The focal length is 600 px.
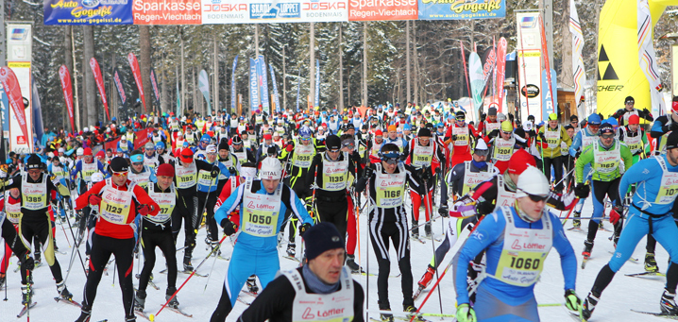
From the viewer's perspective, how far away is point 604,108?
1506 centimetres

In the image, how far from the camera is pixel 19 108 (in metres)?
19.0

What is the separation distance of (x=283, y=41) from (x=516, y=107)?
151 ft

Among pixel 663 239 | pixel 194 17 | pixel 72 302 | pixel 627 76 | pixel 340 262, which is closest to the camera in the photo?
pixel 340 262

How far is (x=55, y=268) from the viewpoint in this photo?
25.2 ft

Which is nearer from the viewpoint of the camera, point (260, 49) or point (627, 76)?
point (627, 76)

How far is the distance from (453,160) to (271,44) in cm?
4930

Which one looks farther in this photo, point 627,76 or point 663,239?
point 627,76

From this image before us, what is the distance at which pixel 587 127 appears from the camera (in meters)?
10.2

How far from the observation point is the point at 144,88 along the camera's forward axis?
32093 millimetres

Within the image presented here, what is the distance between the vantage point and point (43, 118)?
207 ft

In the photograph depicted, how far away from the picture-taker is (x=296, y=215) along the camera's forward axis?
19.0 ft

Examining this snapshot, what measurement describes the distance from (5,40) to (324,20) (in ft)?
35.7

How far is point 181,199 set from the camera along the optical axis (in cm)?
903

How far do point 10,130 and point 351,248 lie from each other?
15652 mm

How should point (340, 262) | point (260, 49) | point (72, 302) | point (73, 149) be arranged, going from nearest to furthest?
point (340, 262)
point (72, 302)
point (73, 149)
point (260, 49)

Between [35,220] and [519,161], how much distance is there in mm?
6484

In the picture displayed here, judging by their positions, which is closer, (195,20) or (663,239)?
(663,239)

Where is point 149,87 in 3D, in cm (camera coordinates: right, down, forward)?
(-1026, -399, 3250)

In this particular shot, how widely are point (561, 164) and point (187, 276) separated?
8250 millimetres

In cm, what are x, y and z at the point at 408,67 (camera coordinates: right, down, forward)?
(524, -706, 4549)

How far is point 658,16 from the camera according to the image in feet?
47.9

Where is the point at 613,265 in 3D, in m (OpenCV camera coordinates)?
(2.73, 1.04, 6.01)
